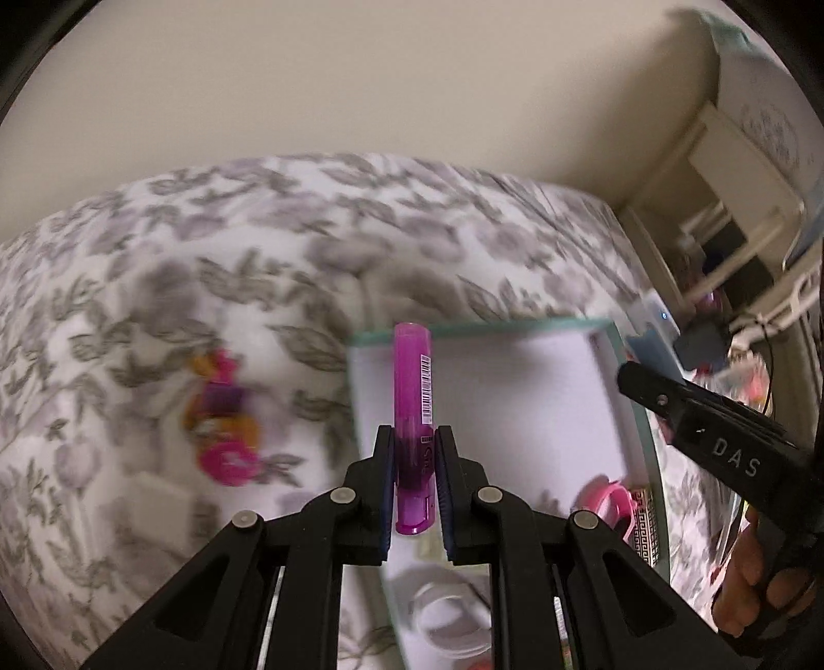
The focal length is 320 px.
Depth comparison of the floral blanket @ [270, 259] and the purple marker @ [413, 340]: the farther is the floral blanket.
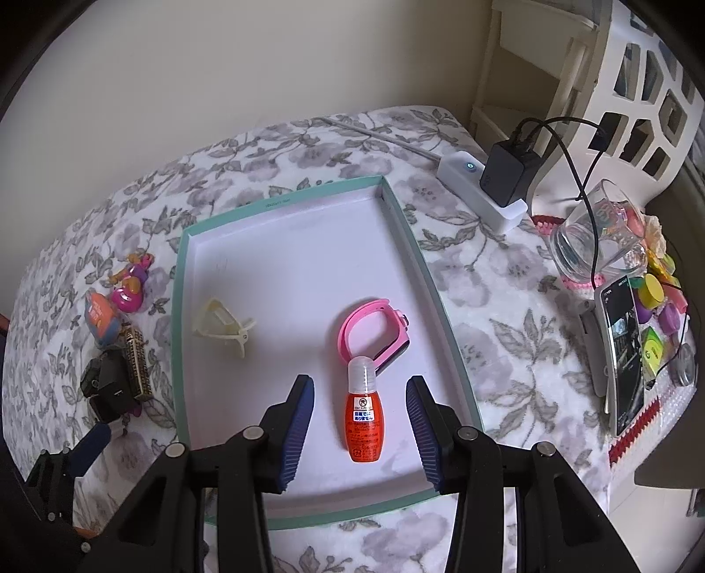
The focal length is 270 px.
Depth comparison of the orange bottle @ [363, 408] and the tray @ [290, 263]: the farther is the tray.
